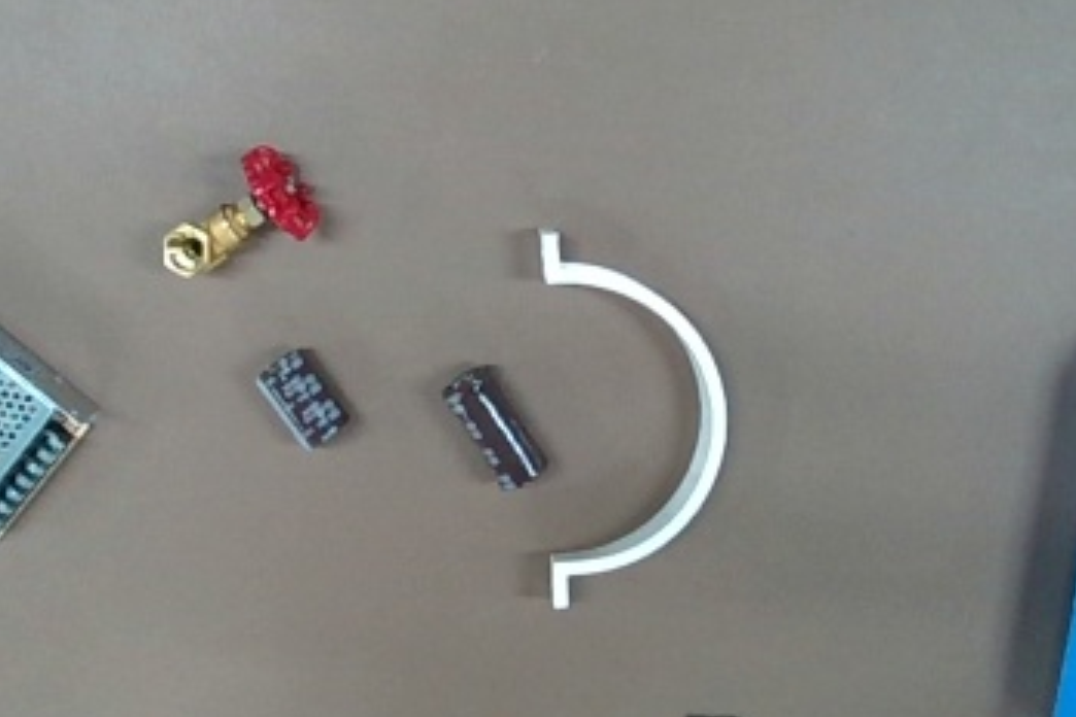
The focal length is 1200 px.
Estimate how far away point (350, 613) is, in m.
0.658
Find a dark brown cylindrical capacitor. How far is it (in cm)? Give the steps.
Location: (493, 424)
Edges: (462, 373), (526, 482)
Span in pixels = √((526 - 462)² + (482 - 373)²) = 126 px
Real span ≈ 6.6 cm
Distance = focal length · real span / span in pixels = 1200 · 6.6 / 126 = 62.9 cm
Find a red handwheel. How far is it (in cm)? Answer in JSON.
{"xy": [298, 211], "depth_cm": 58.8}
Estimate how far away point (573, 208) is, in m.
0.622
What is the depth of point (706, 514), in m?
0.645
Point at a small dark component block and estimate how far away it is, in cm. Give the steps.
Location: (304, 397)
Edges: (275, 357), (336, 439)
Span in pixels = √((336 - 275)² + (439 - 357)²) = 102 px
Real span ≈ 5.2 cm
Distance = focal length · real span / span in pixels = 1200 · 5.2 / 102 = 61.2 cm
